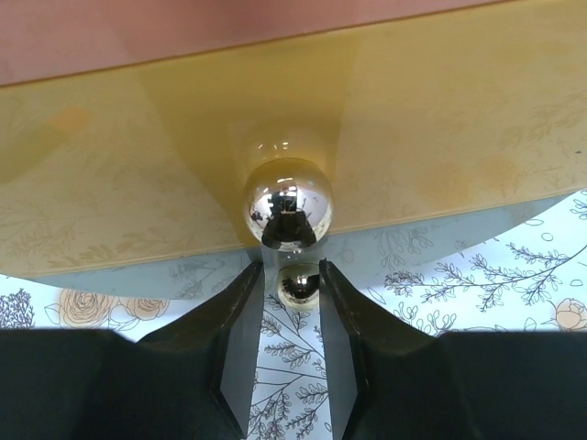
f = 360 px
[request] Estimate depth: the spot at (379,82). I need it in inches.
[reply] Estimated at 3.7 inches.
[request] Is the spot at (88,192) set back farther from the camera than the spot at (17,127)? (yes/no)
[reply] yes
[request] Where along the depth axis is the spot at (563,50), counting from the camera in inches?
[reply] I'd say 3.6 inches.
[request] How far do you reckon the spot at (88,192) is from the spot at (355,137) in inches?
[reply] Around 3.4 inches.
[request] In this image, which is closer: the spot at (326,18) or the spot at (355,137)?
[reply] The spot at (326,18) is closer to the camera.
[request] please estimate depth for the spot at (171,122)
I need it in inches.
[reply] The spot at (171,122) sits about 3.8 inches away.
